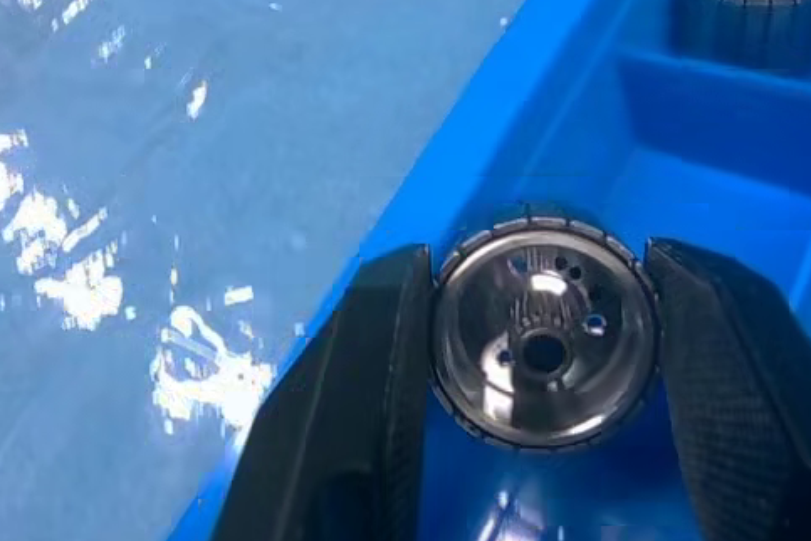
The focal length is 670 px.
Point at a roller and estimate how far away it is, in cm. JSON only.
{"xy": [544, 345], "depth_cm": 9.4}
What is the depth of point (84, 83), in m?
0.259
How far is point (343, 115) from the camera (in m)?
0.218
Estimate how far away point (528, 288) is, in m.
0.096
